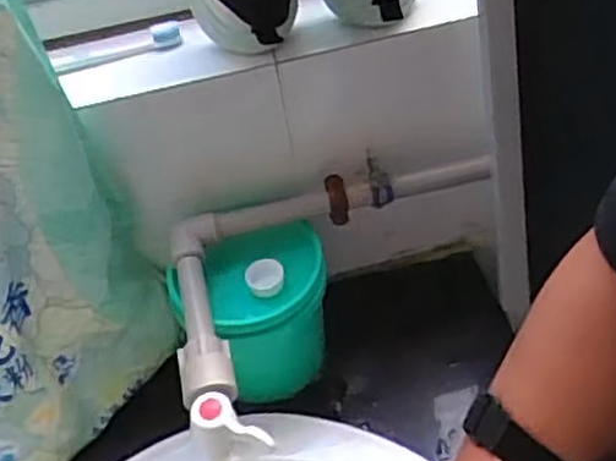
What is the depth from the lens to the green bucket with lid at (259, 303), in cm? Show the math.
Edge pixels: (265, 228), (265, 405)
Real span across the line of sight ≈ 15.0 cm
Span in pixels = 405 - 228 = 177 px
Focal length ≈ 780 px
Depth = focal length × real span / span in pixels = 780 × 15.0 / 177 = 66.1 cm
